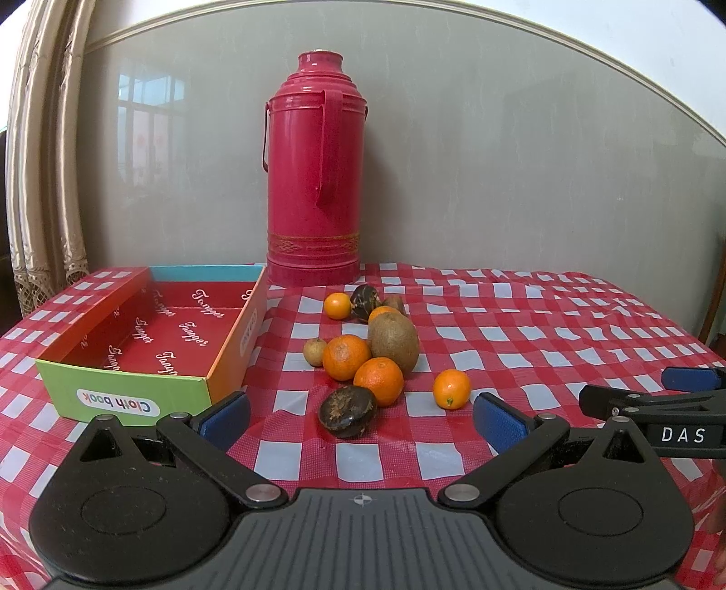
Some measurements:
Q: If I drew a straight line from point (x=266, y=409) to point (x=155, y=238), how long would it be?
(A) 33.3 inches (B) 21.5 inches
A: B
Q: From where this photo was taken, how far away is point (x=155, y=238)?
(A) 23.5 inches (B) 15.8 inches
A: A
Q: the depth at point (x=545, y=390)?
(A) 11.2 inches (B) 18.0 inches
A: A
Q: If you measured straight from point (x=228, y=295) to point (x=260, y=345) with a ruler, what would you get?
(A) 27.8 inches (B) 4.4 inches (C) 15.0 inches (D) 8.1 inches
A: B
Q: Could you figure out which of point (x=266, y=409) and point (x=654, y=337) is farther away?
(A) point (x=266, y=409) (B) point (x=654, y=337)
A: B
Q: Camera distance of point (x=260, y=345)?
(A) 45.6 inches (B) 13.3 inches (C) 24.6 inches
A: B
